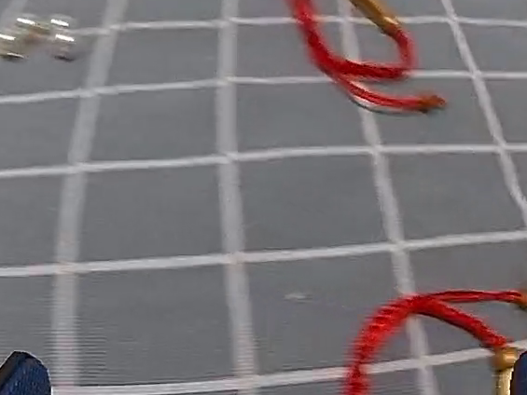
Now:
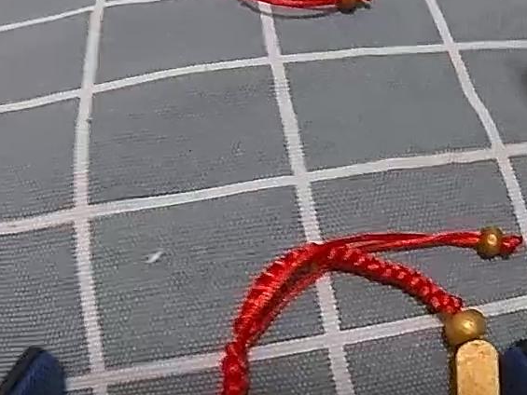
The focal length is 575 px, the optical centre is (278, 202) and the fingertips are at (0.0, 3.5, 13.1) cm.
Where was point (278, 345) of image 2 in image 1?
[385, 364]
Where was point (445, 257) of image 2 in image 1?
[497, 308]
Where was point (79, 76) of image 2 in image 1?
[218, 144]
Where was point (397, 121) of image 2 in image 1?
[465, 206]
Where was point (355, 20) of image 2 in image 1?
[432, 119]
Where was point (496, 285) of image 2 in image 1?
out of view
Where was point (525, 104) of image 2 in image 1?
out of view
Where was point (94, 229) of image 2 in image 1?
[245, 271]
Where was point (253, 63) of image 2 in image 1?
[358, 151]
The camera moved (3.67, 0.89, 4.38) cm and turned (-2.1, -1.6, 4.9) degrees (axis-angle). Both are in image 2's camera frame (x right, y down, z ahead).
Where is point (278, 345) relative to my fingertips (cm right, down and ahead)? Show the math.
Match in image 1: (385, 364)
Lens distortion: small
Without the rotation = (385, 364) rotated by (2.1, 1.6, -4.9) degrees = (413, 332)
Shift in x = 413 - 278 = 135 px
Pixels from centre = 413 - 278 = 135 px
Depth = (focal length * move right - pixels from centre * move ahead) / shift = (575 * 3.67 - 135 * 4.38) / 135 = (2110.25 - 591.3) / 135 = 1518.95 / 135 = 11.3 cm
Right of the camera = (x - centre x) * depth / focal length = (278 - 278) * 11.3 / 575 = 0.0 cm
Down from the camera = (y - centre y) * depth / focal length = (345 - 202) * 11.3 / 575 = 2.8 cm
Offset = (right, down, depth) - fingertips = (0.0, 2.8, 11.3) - (0.0, 3.5, 13.1) = (0.0, -0.7, -1.8) cm
Would the fingertips close on that exact spot? maybe
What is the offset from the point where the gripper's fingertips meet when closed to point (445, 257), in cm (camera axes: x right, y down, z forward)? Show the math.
Match in image 1: (497, 308)
Lens distortion: too large to triangulate
Depth ≈ 11.8 cm
Right of the camera = (x - centre x) * depth / focal length = (445 - 278) * 11.8 / 575 = 3.4 cm
Down from the camera = (y - centre y) * depth / focal length = (257 - 202) * 11.8 / 575 = 1.1 cm
Offset = (right, down, depth) - fingertips = (3.4, 1.1, 11.8) - (0.0, 3.5, 13.1) = (3.4, -2.4, -1.3) cm
Would the fingertips close on that exact spot? no
